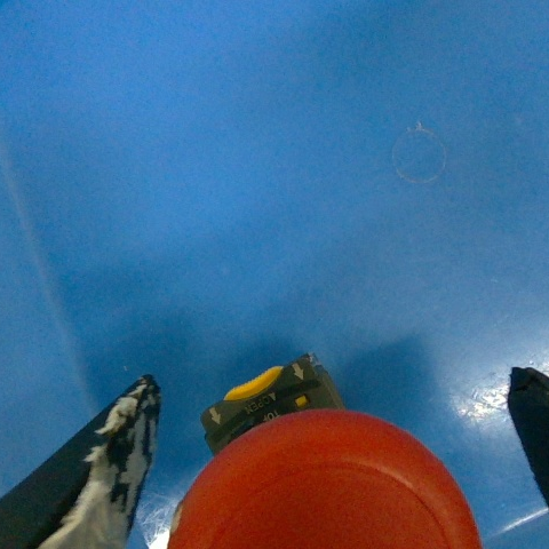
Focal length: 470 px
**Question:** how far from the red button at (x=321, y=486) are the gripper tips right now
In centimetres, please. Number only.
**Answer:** 3.9

